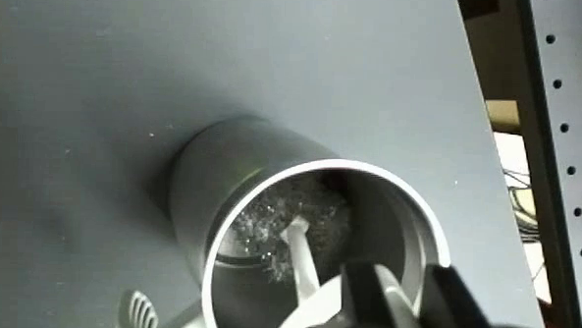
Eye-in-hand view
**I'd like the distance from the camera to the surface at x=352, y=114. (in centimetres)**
It's about 47.0 centimetres away.

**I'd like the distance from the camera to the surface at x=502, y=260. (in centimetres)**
It's about 50.0 centimetres away.

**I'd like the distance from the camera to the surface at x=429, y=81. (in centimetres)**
It's about 47.7 centimetres away.

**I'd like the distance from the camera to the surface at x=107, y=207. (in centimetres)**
It's about 44.6 centimetres away.

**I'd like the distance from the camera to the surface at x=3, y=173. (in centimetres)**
It's about 43.2 centimetres away.

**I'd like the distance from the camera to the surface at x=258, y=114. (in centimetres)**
It's about 45.9 centimetres away.

